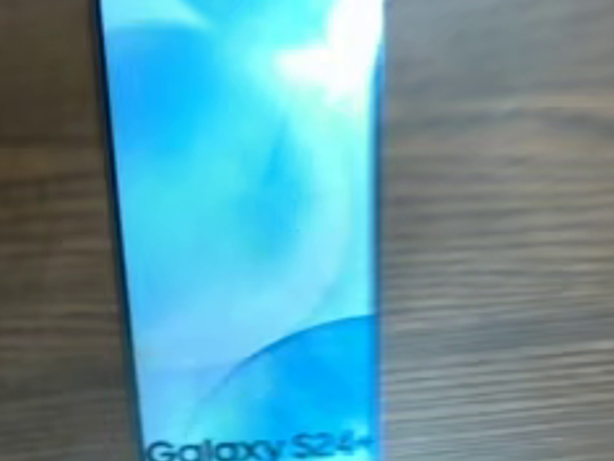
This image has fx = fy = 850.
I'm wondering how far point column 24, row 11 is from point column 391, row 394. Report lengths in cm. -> 15.5
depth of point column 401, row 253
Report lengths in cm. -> 26.0
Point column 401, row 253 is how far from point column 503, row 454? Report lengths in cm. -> 8.2
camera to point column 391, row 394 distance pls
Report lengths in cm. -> 27.3
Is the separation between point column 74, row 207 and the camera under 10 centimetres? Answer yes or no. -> No
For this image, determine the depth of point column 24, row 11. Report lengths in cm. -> 23.7
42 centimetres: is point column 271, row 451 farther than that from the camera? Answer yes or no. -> No
